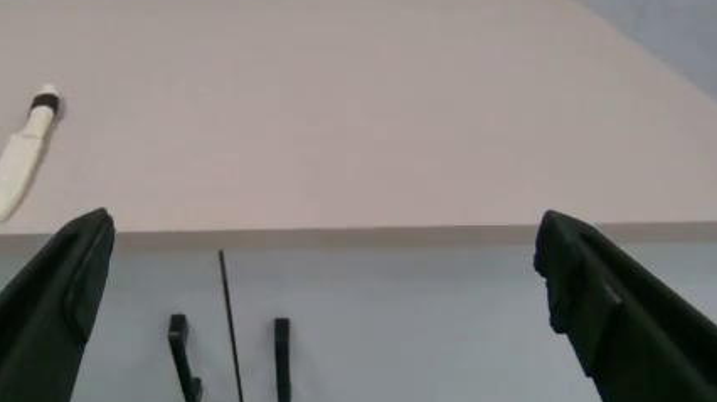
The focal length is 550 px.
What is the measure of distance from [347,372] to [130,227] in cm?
22.6

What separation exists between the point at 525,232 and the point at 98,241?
0.322 meters

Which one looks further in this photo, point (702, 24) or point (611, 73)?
point (702, 24)

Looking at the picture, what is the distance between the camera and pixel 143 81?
502mm

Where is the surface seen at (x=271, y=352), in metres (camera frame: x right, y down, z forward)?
(-0.072, 0.125, 0.440)

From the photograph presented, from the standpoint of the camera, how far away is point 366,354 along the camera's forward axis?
1.485 feet

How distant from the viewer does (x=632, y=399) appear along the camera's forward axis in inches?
3.73

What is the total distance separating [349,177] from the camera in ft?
1.322

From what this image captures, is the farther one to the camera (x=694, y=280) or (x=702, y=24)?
(x=702, y=24)

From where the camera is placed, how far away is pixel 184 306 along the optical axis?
0.398 metres

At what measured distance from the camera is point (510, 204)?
0.392m

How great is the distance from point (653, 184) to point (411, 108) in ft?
0.631

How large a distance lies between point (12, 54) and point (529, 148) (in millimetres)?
505

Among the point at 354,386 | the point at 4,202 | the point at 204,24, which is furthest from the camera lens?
the point at 204,24

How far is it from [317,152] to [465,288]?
15.1cm

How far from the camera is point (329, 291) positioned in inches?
15.79

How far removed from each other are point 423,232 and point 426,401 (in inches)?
8.12

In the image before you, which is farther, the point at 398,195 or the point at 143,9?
the point at 143,9

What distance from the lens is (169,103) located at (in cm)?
47.0

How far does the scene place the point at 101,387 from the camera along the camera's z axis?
453 millimetres

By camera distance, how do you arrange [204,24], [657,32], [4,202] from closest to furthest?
[4,202], [204,24], [657,32]

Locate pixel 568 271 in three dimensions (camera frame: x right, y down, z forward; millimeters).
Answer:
(42, 15, 115)

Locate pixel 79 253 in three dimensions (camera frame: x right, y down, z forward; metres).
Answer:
(-0.053, 0.010, 0.099)
